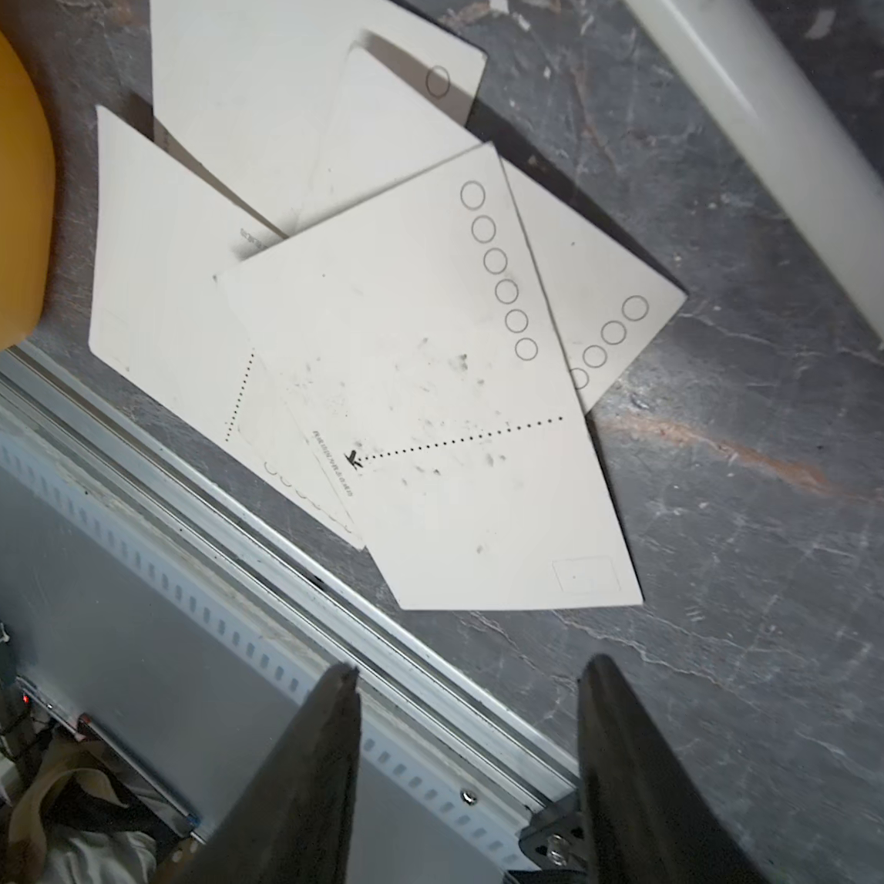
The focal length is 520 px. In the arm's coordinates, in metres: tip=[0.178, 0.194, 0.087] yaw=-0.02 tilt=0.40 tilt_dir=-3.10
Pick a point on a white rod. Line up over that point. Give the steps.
White rod: pixel (697, 15)
Where the gripper would land: (566, 465)
Error right in the picture ≈ 0.018 m
Error up in the picture ≈ 0.103 m
Picture right, in the arm's axes = (cos(yaw), sin(yaw)) = (cos(-0.02), sin(-0.02)) = (1.000, -0.020)
Picture up, in the arm's axes = (-sin(yaw), cos(yaw)) = (0.020, 1.000)
Move = error right * picture right + error up * picture up = 0.018 * (1.000, -0.020) + 0.103 * (0.020, 1.000) = (0.020, 0.103) m
Goal = tip + move = (0.178, 0.194) + (0.020, 0.103) = (0.198, 0.297) m
Distance to move = sqrt(0.020^2 + 0.103^2) = 0.105 m
Lined up before the move (within 0.02 m)? 0.105 >= 0.02, so no
